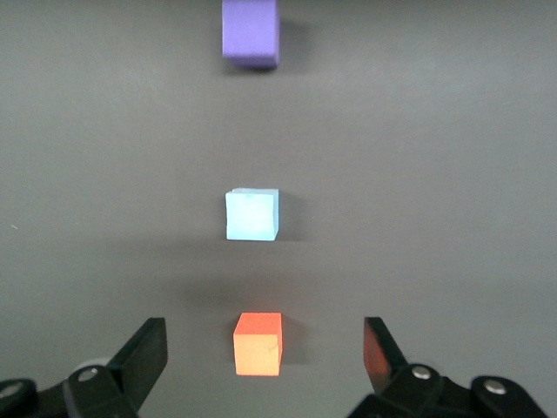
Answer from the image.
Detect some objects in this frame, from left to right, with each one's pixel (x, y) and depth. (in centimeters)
1. purple cube: [251, 28]; 37.9 cm
2. light blue cube: [251, 213]; 41.6 cm
3. orange cube: [257, 336]; 45.3 cm

